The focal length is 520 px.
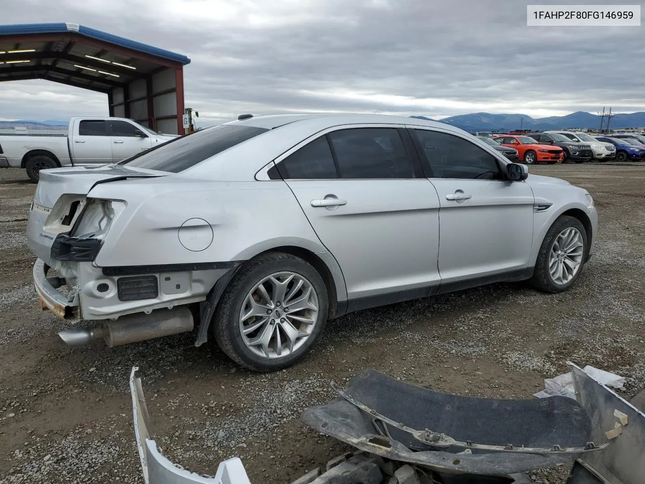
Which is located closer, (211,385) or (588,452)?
(588,452)

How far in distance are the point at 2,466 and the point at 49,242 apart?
3.88ft

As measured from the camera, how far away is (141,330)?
284 cm

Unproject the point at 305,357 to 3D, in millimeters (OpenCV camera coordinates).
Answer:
(-113, 769, 3451)

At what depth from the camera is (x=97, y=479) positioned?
2289 mm

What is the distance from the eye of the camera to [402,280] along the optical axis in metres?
3.67

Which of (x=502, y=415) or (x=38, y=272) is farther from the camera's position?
(x=38, y=272)

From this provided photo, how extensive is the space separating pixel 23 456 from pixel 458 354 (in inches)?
103

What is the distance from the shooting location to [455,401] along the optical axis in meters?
2.49

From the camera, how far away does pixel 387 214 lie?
11.5 ft

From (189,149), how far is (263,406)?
175cm

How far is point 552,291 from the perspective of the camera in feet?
15.5

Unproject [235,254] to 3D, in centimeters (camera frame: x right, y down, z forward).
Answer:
(-49, 7, 290)

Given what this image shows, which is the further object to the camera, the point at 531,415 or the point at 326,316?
the point at 326,316

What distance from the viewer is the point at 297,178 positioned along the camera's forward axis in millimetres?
3262

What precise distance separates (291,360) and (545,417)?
4.99 ft

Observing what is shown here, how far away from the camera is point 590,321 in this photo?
416 centimetres

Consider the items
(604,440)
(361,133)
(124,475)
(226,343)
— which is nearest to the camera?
(604,440)

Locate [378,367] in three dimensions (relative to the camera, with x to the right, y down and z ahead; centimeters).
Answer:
(36, 81, 335)

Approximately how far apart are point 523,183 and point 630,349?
5.04 ft

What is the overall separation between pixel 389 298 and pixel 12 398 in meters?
2.39

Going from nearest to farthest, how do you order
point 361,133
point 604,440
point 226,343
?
1. point 604,440
2. point 226,343
3. point 361,133

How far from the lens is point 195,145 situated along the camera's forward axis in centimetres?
354
